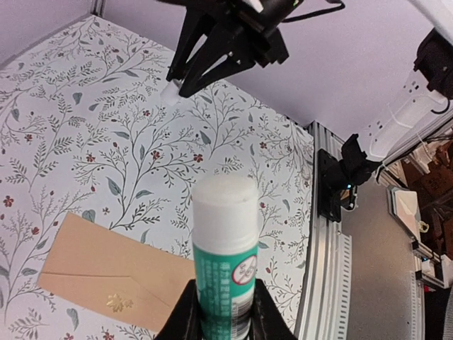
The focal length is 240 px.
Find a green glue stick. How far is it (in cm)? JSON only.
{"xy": [225, 241], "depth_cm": 5.7}
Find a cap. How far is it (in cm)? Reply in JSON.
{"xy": [171, 93], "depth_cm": 22.3}
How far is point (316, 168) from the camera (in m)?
0.56
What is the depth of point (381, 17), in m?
0.41
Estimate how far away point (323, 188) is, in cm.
51.7
